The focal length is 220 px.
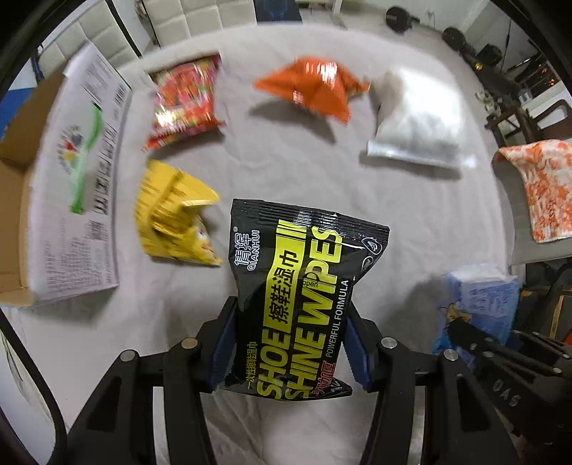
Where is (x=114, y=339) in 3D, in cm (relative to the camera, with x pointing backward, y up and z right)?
(-19.0, -13.3, -22.1)

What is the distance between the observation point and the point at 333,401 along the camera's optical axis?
0.615 ft

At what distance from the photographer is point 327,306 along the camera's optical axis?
0.090 m

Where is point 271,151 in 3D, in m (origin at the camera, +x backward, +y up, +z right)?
(-0.217, 0.085, -0.016)

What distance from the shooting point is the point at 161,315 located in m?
0.196

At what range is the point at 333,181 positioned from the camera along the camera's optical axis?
0.704ft

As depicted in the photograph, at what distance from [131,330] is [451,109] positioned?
46.7 centimetres

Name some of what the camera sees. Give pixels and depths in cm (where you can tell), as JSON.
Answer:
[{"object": "yellow snack bag", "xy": [171, 214]}, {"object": "cardboard box", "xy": [53, 186]}, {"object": "white plastic bag", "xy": [419, 121], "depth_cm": 17.9}, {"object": "red snack bag", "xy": [186, 100]}, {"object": "orange snack bag", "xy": [315, 89], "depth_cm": 18.4}]

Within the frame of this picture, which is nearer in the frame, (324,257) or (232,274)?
(324,257)

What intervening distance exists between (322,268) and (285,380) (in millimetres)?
61

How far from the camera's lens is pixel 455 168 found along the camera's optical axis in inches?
8.69

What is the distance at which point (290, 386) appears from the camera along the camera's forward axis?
0.091 m

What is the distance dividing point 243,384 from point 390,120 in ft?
0.869

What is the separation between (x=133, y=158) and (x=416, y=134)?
0.324 metres

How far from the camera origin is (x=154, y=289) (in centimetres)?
19.8

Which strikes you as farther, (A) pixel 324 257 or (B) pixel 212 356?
(A) pixel 324 257

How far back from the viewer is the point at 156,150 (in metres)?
0.213

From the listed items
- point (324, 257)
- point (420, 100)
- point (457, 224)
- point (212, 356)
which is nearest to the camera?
point (212, 356)
